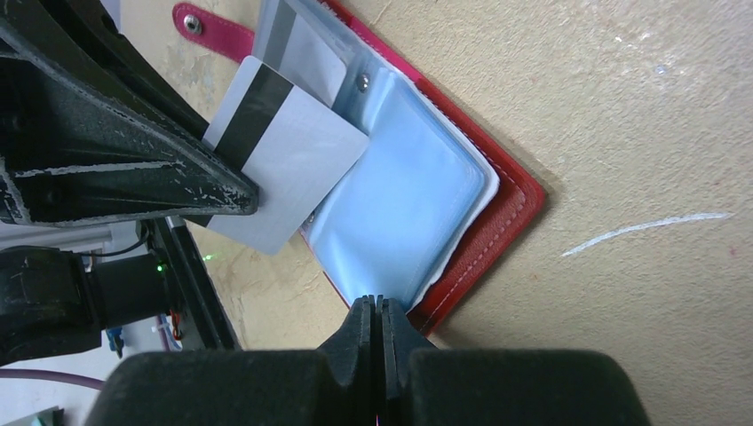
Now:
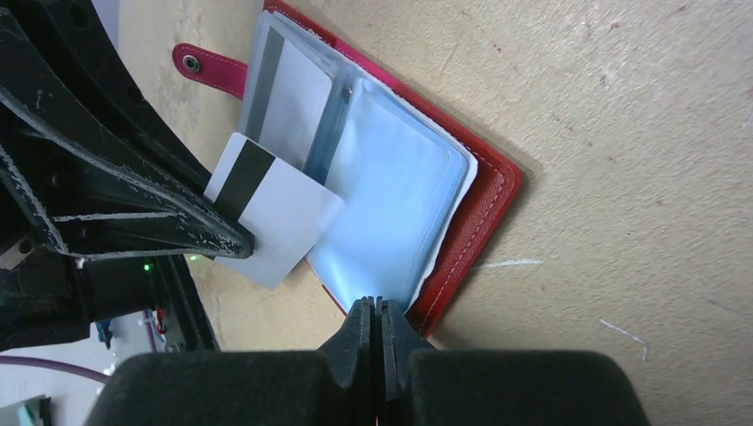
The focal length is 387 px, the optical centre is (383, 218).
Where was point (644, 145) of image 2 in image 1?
out of view
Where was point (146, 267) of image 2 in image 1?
[158, 268]
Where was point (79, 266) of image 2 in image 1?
[87, 269]
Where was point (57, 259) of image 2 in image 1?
[62, 262]
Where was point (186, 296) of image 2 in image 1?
[204, 298]
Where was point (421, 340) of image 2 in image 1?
on the gripper
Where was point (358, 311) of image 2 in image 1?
on the gripper
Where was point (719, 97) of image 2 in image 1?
out of view
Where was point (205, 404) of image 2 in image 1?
on the gripper
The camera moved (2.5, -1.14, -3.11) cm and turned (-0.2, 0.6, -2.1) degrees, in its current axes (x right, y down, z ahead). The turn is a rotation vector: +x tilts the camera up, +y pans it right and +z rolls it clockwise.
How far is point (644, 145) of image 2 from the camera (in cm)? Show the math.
Match in image 1: out of view, so can't triangulate
Depth by eye: about 8.8 cm
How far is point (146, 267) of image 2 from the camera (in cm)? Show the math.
Match in image 1: (158, 268)
Lens distortion: small
Without the rotation = (158, 268) rotated by (0.2, -0.6, 2.1) degrees = (151, 259)
Disparity in y = 259 - 267 = -8 px, too small to triangulate
Depth by eye: about 39.7 cm
